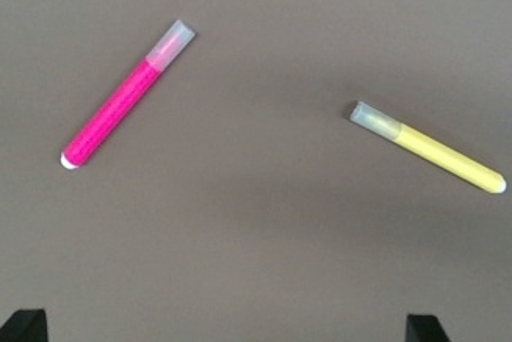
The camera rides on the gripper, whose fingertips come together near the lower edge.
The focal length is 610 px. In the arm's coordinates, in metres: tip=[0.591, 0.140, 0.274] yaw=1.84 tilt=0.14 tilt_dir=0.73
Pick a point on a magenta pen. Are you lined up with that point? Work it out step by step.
Magenta pen: at (173, 41)
Spot straight below the gripper: (229, 96)
Error right in the picture ≈ -0.037 m
Error up in the picture ≈ 0.041 m
Picture right, in the arm's axes = (cos(yaw), sin(yaw)) = (cos(1.84), sin(1.84)) = (-0.266, 0.964)
Picture up, in the arm's axes = (-sin(yaw), cos(yaw)) = (-0.964, -0.266)
Move = error right × picture right + error up × picture up = -0.037 × (-0.266, 0.964) + 0.041 × (-0.964, -0.266) = (-0.030, -0.047) m
New position = tip + move = (0.591, 0.140) + (-0.030, -0.047) = (0.561, 0.093) m
Distance to move = √((-0.030)² + (-0.047)²) = 0.056 m
Lined up (within 0.02 m)? 0.056 ≥ 0.02, so no
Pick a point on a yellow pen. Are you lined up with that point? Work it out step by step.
Yellow pen: at (365, 115)
Spot straight below the gripper: (229, 96)
Error right in the picture ≈ 0.098 m
Error up in the picture ≈ -0.016 m
Picture right, in the arm's axes = (cos(yaw), sin(yaw)) = (cos(1.84), sin(1.84)) = (-0.266, 0.964)
Picture up, in the arm's axes = (-sin(yaw), cos(yaw)) = (-0.964, -0.266)
Move = error right × picture right + error up × picture up = 0.098 × (-0.266, 0.964) + (-0.016) × (-0.964, -0.266) = (-0.011, 0.099) m
New position = tip + move = (0.591, 0.140) + (-0.011, 0.099) = (0.580, 0.239) m
Distance to move = √((-0.011)² + 0.099²) = 0.100 m
Lined up (within 0.02 m)? 0.100 ≥ 0.02, so no
